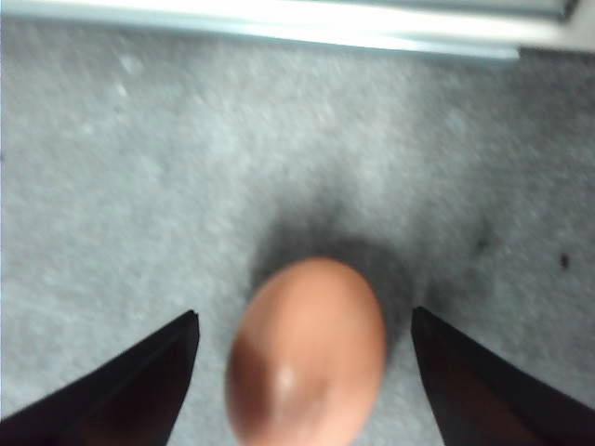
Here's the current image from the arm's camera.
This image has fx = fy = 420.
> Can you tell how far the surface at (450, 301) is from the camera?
approximately 0.133 m
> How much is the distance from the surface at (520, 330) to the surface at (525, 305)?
approximately 0.008 m
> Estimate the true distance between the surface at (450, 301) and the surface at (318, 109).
approximately 0.079 m
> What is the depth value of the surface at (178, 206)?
approximately 0.157 m
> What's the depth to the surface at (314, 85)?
approximately 0.151 m
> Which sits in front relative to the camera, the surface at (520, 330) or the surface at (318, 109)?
the surface at (520, 330)
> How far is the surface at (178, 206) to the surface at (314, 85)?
approximately 0.067 m
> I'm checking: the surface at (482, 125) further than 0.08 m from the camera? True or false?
true
